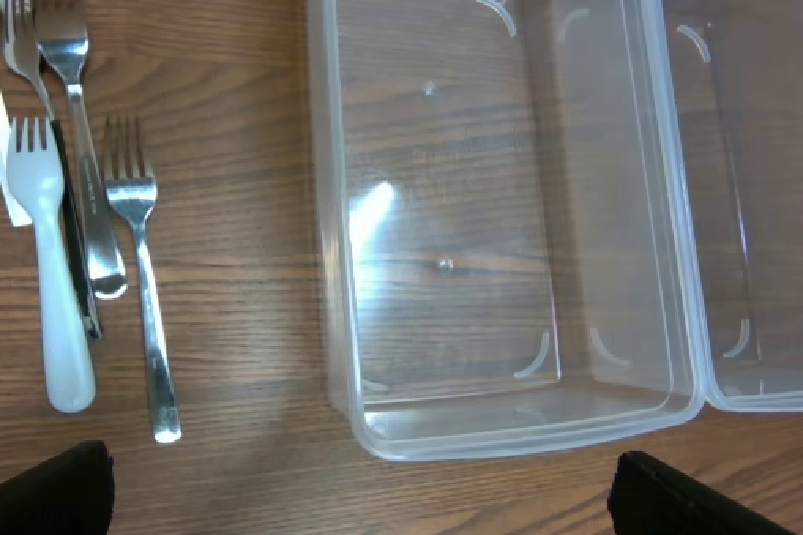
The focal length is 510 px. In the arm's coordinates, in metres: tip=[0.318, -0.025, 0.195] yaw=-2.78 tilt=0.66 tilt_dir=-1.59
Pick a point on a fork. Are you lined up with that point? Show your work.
Fork: at (130, 179)
Where the gripper would land, going straight down: (260, 397)
Offset right in the image ≈ -0.077 m
Offset up in the image ≈ 0.117 m
Image right, in the arm's axes = (cos(yaw), sin(yaw)) = (cos(-2.78), sin(-2.78)) = (-0.935, -0.354)
Image up, in the arm's axes = (-sin(yaw), cos(yaw)) = (0.354, -0.935)
Move = offset right × image right + offset up × image up = -0.077 × (-0.935, -0.354) + 0.117 × (0.354, -0.935) = (0.113, -0.082) m
Goal = tip + move = (0.318, -0.025) + (0.113, -0.082) = (0.431, -0.107) m
Distance to move = √(0.113² + (-0.082)²) = 0.140 m
Lined up (within 0.02 m)? 0.140 ≥ 0.02, so no
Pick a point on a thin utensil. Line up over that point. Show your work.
Thin utensil: at (35, 163)
Where the gripper would land, going straight down: (260, 397)
Offset right in the image ≈ -0.122 m
Offset up in the image ≈ 0.120 m
Image right, in the arm's axes = (cos(yaw), sin(yaw)) = (cos(-2.78), sin(-2.78)) = (-0.935, -0.354)
Image up, in the arm's axes = (-sin(yaw), cos(yaw)) = (0.354, -0.935)
Move = offset right × image right + offset up × image up = -0.122 × (-0.935, -0.354) + 0.120 × (0.354, -0.935) = (0.157, -0.069) m
Goal = tip + move = (0.318, -0.025) + (0.157, -0.069) = (0.475, -0.094) m
Distance to move = √(0.157² + (-0.069)²) = 0.171 m
Lined up before the move (within 0.02 m)? 0.171 ≥ 0.02, so no
